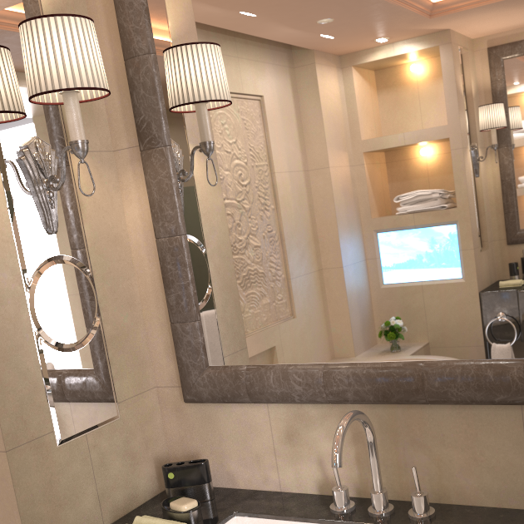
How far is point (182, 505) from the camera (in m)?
1.796
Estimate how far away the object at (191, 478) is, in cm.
191.8
